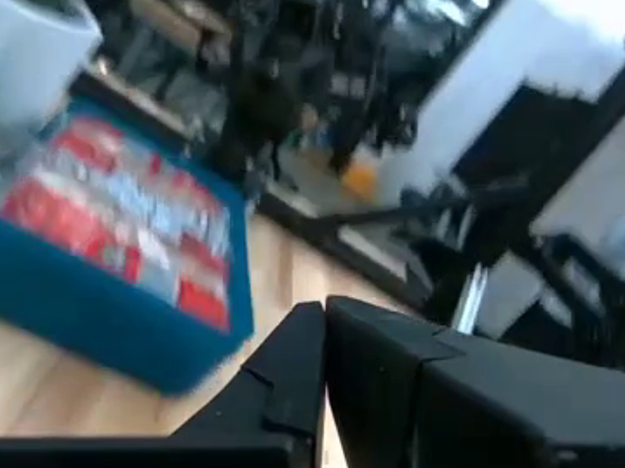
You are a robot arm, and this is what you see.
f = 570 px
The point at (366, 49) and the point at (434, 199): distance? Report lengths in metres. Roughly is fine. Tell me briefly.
Roughly 0.31 metres in a straight line.
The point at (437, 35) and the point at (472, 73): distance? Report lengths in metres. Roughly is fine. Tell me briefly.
Roughly 0.44 metres in a straight line.
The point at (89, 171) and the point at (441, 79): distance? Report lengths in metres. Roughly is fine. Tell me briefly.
Roughly 4.84 metres in a straight line.
